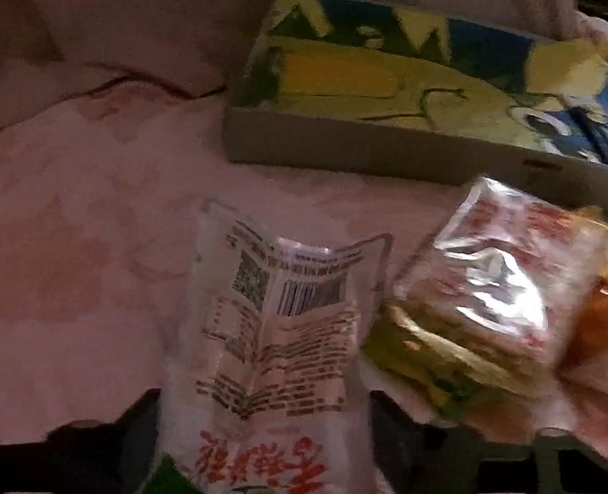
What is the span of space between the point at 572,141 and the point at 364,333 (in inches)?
11.18

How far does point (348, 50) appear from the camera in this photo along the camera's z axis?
1.393ft

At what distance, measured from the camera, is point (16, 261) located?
202 mm

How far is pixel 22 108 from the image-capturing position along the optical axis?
0.29m

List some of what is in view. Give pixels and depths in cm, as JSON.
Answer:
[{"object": "open box", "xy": [398, 151], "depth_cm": 27.8}, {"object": "flat white snack packet", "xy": [276, 354], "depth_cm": 18.8}, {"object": "rice cracker pack", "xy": [498, 287], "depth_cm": 19.3}]

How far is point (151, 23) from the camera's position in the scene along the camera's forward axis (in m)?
0.38

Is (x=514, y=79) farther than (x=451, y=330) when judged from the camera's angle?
Yes

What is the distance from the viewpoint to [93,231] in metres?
0.22

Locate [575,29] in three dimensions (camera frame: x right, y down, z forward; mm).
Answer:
(296, -238, 445)

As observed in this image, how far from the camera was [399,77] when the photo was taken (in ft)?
1.31

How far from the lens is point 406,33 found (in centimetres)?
45.2

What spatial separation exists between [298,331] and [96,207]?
12.1 cm

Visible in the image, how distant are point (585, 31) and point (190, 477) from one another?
57.8 cm

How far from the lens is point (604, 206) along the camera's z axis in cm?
29.3

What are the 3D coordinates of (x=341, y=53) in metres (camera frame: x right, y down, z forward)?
(0.035, -0.172, 0.420)

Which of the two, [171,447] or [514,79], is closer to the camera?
[171,447]

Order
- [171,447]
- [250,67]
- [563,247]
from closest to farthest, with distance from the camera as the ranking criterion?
[171,447], [563,247], [250,67]

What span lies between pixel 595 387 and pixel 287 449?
0.15m
